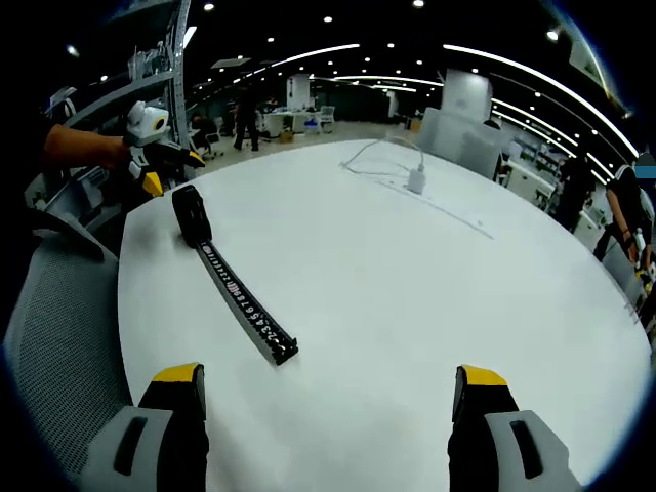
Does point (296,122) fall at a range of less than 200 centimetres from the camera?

no

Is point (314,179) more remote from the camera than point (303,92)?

no

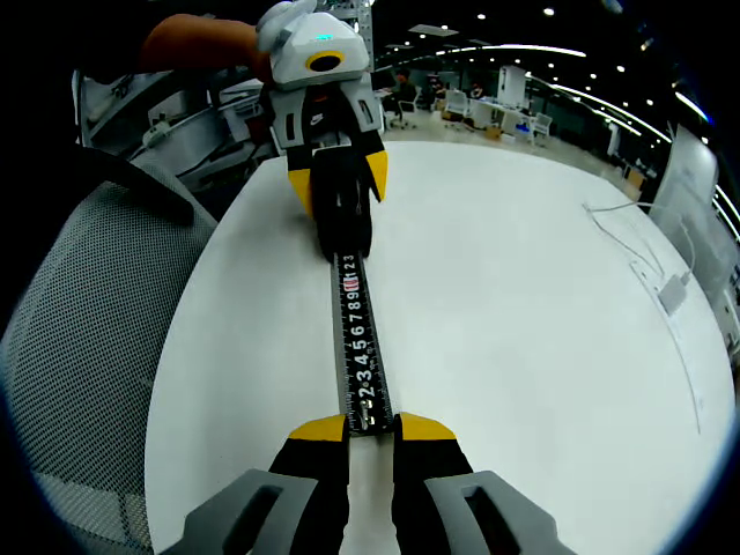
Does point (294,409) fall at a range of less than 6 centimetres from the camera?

no

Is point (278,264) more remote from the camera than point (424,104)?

no

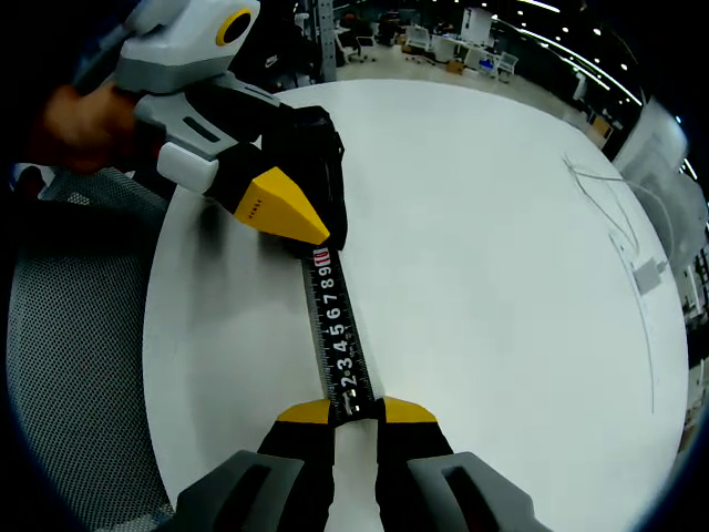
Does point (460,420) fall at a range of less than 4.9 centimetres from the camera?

no

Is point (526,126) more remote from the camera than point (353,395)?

yes

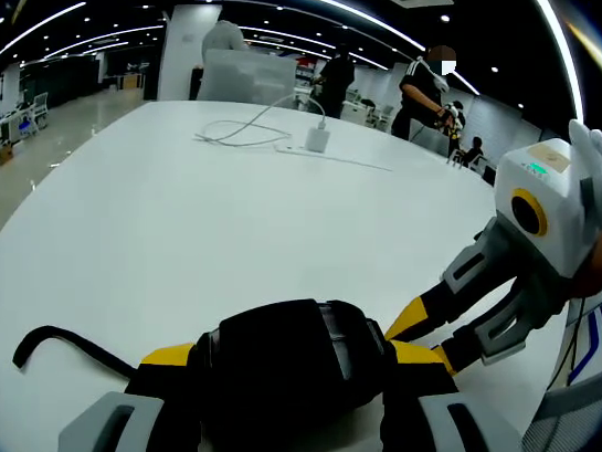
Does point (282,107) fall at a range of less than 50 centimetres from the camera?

no

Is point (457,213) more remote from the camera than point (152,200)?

yes

